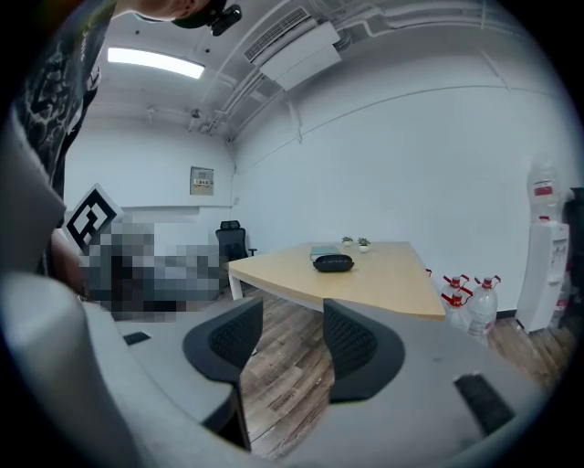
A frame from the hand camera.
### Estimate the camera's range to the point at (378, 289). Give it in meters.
0.34 metres

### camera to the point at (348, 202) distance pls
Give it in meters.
1.30 metres

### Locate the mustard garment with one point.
not in view

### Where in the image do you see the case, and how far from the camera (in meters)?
(333, 264), 0.52 metres

